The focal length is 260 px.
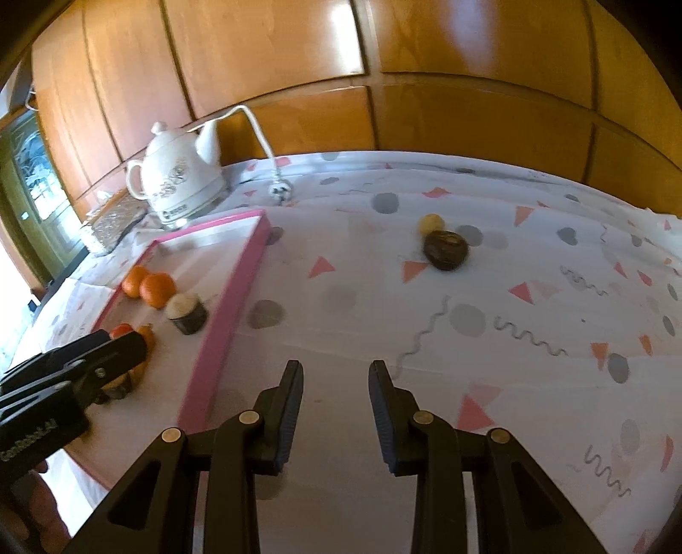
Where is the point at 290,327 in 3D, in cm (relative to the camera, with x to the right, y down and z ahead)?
(-3.4, 2.3, 19.5)

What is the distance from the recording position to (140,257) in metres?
0.279

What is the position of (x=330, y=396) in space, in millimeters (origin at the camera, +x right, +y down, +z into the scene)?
(-3, 61, 153)

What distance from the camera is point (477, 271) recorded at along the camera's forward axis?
21.2cm

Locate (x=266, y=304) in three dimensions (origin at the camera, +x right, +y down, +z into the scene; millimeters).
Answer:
(-57, 6, 214)

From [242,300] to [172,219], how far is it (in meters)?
0.301

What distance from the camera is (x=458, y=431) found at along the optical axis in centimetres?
7.2

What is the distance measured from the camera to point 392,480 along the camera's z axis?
113mm

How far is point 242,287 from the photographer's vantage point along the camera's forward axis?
0.709ft

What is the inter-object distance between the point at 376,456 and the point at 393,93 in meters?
0.448

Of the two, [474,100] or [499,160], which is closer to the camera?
[474,100]

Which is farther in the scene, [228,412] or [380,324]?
[380,324]

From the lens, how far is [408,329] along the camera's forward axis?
7.20 inches

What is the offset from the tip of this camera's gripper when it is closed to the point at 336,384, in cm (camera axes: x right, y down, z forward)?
(0.0, 1.9, 3.0)

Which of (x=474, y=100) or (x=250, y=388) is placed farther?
(x=474, y=100)

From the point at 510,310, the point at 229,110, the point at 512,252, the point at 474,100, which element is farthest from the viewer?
the point at 229,110

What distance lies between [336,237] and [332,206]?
0.064 meters

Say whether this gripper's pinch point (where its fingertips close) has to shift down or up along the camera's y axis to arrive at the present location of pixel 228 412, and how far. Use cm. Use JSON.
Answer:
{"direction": "down", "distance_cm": 4.0}

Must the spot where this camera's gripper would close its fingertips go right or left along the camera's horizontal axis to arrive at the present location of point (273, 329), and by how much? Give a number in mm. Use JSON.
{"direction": "left", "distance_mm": 48}

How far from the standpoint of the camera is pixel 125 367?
10.1cm

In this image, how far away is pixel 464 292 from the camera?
19.9cm

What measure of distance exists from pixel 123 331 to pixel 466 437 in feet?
0.916

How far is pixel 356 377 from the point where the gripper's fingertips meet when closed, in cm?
3.7

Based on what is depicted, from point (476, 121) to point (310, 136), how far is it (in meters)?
0.283

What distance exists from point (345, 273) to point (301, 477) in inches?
6.49

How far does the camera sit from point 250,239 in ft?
0.776

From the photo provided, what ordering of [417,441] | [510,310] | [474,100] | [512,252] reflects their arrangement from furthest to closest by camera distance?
[474,100] > [512,252] > [510,310] > [417,441]
